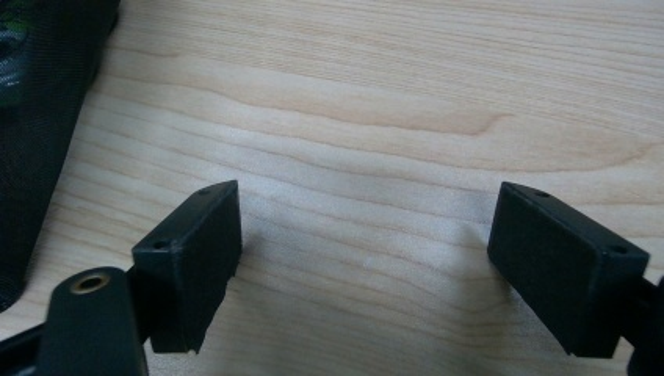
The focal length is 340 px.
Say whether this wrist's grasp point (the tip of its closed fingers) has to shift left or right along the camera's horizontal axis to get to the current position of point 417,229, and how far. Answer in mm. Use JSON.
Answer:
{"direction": "right", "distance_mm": 18}

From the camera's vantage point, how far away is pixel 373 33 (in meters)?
0.15

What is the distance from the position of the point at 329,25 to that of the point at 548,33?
97 millimetres

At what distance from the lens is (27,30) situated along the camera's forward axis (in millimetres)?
118

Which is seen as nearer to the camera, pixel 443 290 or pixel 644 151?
pixel 443 290

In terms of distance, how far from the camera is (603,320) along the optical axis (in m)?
0.06

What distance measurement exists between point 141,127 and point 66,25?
48 mm

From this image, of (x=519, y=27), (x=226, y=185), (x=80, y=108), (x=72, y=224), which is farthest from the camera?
(x=519, y=27)

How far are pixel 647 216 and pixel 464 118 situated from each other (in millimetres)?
65

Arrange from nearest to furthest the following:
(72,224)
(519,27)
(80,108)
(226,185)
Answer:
(226,185)
(72,224)
(80,108)
(519,27)

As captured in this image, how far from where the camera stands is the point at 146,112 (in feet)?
0.42

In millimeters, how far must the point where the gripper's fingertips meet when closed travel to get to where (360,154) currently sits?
20

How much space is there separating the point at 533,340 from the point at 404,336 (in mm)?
35

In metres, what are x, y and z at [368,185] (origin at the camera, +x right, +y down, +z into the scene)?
(0.012, -0.001, 0.114)

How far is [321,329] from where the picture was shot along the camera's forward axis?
93mm

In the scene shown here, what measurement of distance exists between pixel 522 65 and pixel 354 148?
0.269 feet

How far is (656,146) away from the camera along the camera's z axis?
0.12m

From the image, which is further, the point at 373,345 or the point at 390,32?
the point at 390,32

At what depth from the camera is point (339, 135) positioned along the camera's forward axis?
12.4 cm

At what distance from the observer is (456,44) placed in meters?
0.15

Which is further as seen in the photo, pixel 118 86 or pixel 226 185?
pixel 118 86

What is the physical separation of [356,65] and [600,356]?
0.12m

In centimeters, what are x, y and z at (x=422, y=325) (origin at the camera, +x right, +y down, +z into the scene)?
(2.5, 3.8, 9.3)

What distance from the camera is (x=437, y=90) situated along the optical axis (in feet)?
0.44

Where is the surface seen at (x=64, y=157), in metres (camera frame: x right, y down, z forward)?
(-0.095, -0.011, 0.120)

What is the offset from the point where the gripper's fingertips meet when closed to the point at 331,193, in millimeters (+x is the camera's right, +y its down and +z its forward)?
(-9, -5, 0)

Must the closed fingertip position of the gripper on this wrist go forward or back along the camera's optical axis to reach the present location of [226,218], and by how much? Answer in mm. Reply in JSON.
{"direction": "back", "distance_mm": 31}
